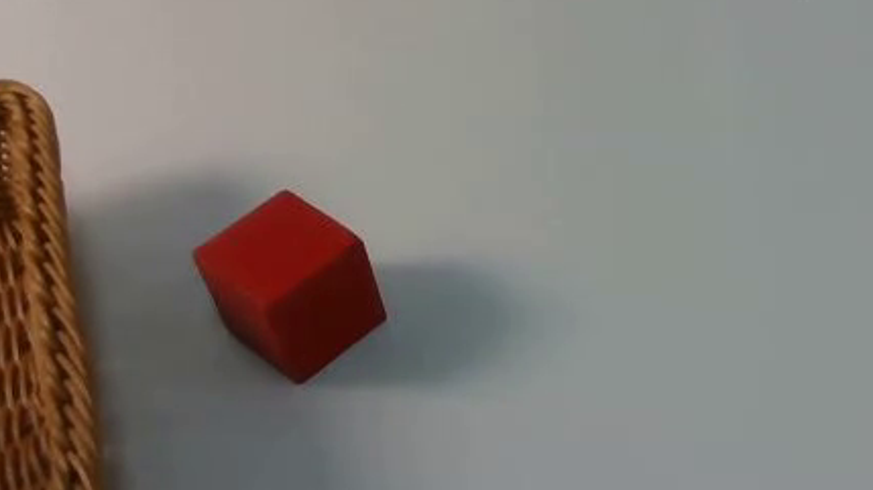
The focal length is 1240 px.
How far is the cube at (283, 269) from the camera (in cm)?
50.8
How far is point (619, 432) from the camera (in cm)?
48.8
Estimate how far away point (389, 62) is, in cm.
66.1
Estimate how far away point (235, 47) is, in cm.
68.0
